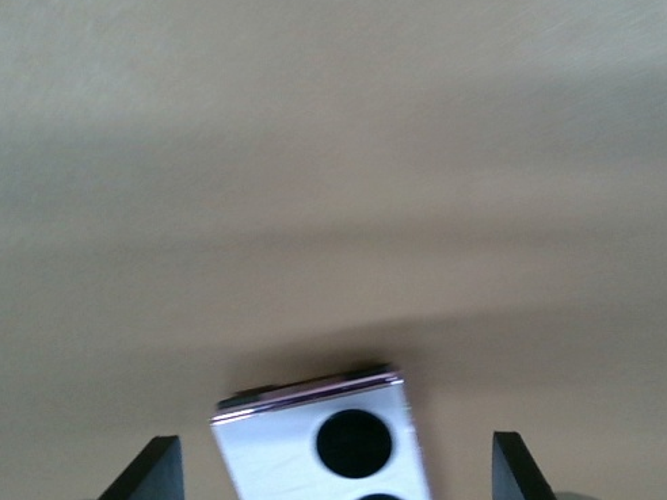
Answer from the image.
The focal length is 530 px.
Along the camera's viewing axis, the lavender-white flip phone @ <330, 465> is 20.8 centimetres out.
Depth-wise, of the point at <199, 27> and the point at <603, 435>, the nearer is the point at <199, 27>.
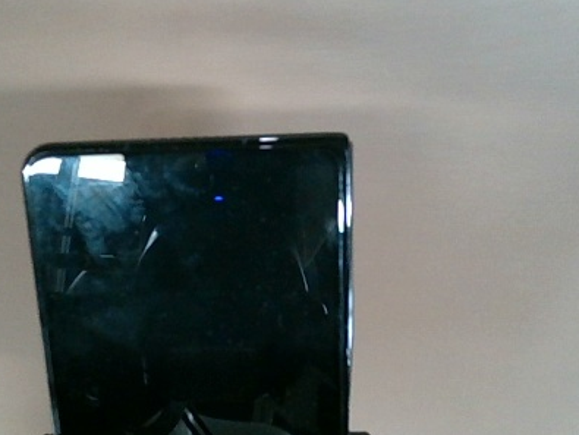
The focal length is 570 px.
Along the camera's viewing axis, the slab phone @ <188, 276> is 12.6 centimetres out.
